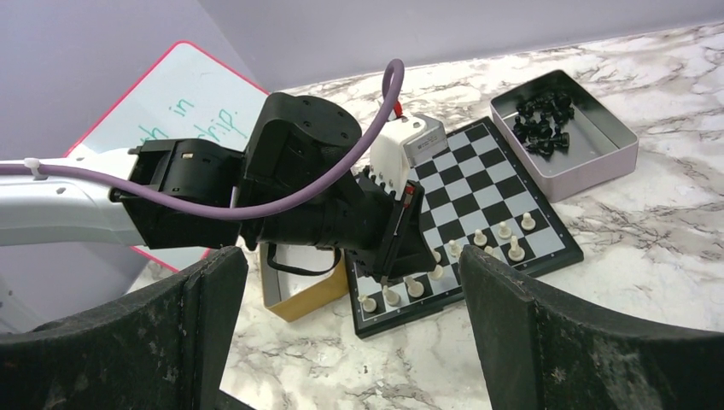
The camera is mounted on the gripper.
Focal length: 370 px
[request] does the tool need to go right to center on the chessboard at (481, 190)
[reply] Yes.
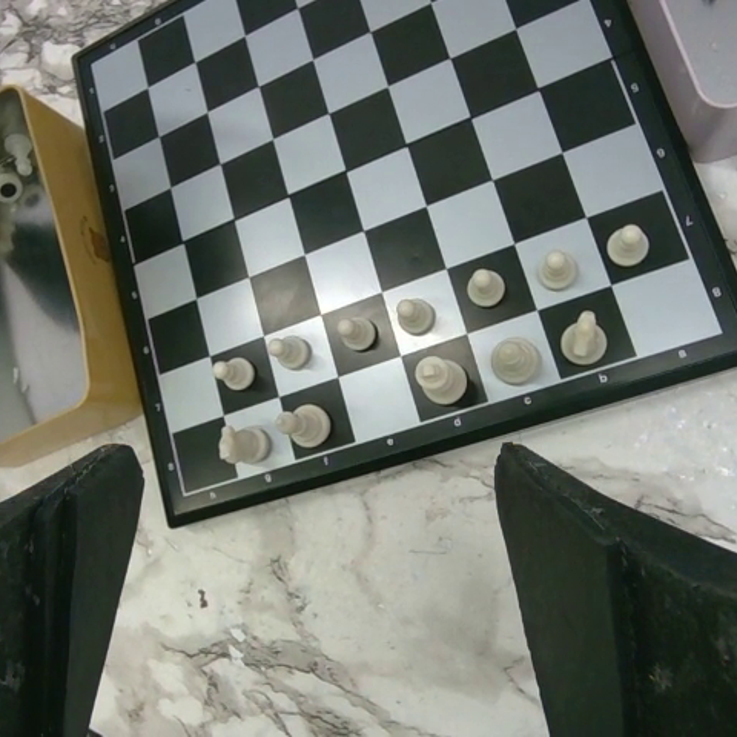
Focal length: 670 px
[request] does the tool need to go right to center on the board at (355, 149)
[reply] Yes.
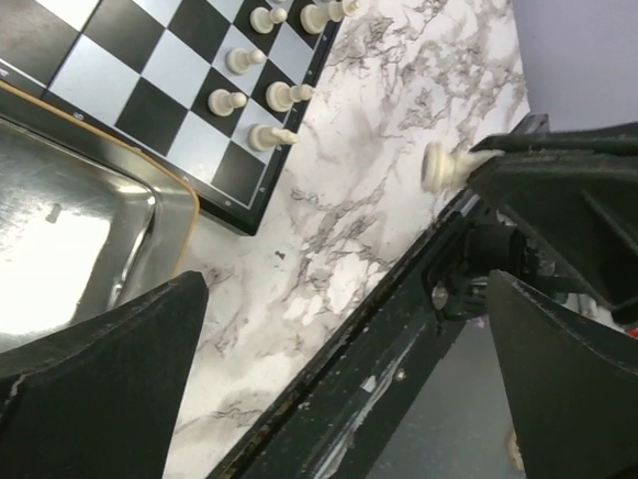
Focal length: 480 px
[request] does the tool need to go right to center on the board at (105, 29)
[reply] No.
